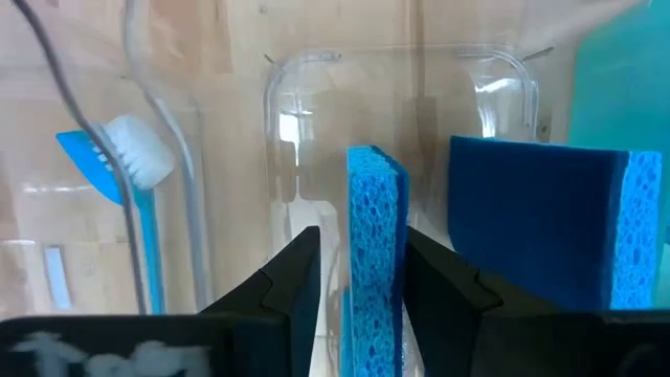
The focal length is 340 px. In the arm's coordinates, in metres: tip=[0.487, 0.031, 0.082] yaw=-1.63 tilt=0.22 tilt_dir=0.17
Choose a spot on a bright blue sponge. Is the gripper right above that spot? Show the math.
Bright blue sponge: pixel (374, 251)
Where the gripper would land: (366, 244)
Gap right in the picture ≈ 0.001 m
Gap up in the picture ≈ 0.005 m (measured in the arm's xy plane; from this camera angle, the point appears below the landing spot)
Picture right, in the arm's axes = (cos(yaw), sin(yaw)) = (cos(-1.63), sin(-1.63)) = (-0.059, -0.998)
Picture up, in the arm's axes = (-sin(yaw), cos(yaw)) = (0.998, -0.059)
Move = gap right × picture right + gap up × picture up = 0.001 × (-0.059, -0.998) + 0.005 × (0.998, -0.059) = (0.005, -0.001) m
New position = tip + move = (0.487, 0.031) + (0.005, -0.001) = (0.492, 0.030) m
Length of the move = √(0.005² + (-0.001)²) = 0.005 m
Lined up (within 0.02 m)? 0.005 < 0.02, so yes
